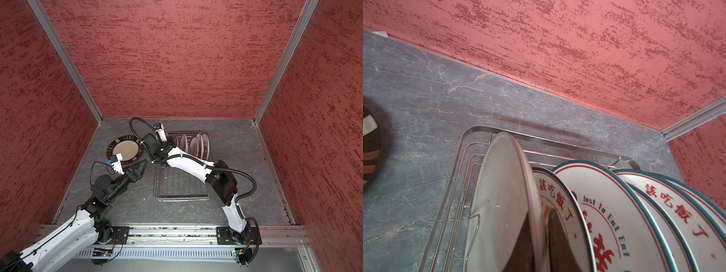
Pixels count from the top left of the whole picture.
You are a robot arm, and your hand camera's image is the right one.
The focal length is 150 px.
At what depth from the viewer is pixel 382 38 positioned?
32.8cm

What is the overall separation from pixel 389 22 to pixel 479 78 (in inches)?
8.93

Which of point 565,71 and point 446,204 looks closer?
point 446,204

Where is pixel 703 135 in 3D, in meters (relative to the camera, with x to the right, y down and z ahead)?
(0.561, -0.003, 0.559)

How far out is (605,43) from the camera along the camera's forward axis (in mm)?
366

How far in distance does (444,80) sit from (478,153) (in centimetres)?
18.8

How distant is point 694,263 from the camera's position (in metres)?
0.145

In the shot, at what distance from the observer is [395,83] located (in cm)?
29.4

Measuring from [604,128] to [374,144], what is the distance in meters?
0.520

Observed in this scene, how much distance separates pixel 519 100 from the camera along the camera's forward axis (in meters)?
0.404

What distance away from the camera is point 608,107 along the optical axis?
1.792 feet

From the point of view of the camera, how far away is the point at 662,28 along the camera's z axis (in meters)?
0.340

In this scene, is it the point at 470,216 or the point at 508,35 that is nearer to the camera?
the point at 470,216

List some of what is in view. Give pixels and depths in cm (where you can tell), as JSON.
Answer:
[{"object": "patterned plates", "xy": [607, 211], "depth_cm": 16.1}, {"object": "plain plate", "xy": [498, 200]}]

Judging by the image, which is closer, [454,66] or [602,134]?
[454,66]

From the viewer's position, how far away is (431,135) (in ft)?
0.914

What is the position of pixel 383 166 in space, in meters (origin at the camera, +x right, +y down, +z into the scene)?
(-0.250, 0.044, 0.229)

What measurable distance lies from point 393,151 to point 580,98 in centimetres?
47.8
